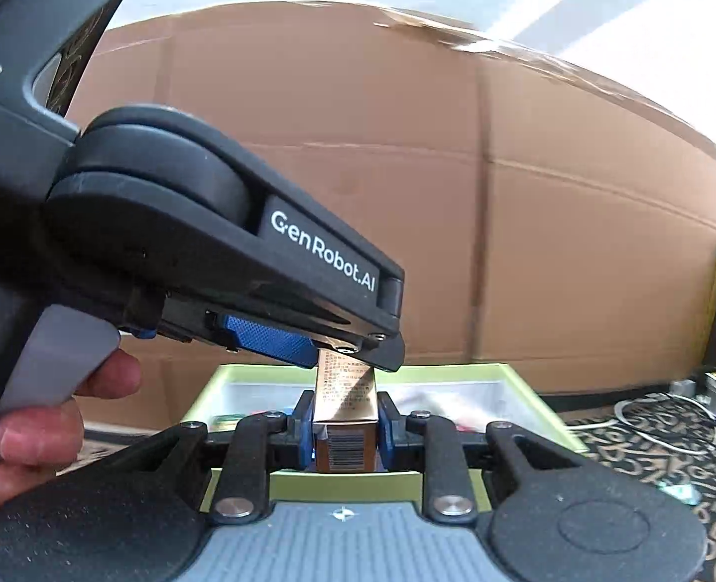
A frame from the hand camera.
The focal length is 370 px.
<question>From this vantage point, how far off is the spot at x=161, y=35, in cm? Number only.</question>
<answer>28.8</answer>
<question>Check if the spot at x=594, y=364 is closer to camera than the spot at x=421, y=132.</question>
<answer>no</answer>
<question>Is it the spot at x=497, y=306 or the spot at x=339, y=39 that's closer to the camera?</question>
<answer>spot at x=339, y=39</answer>
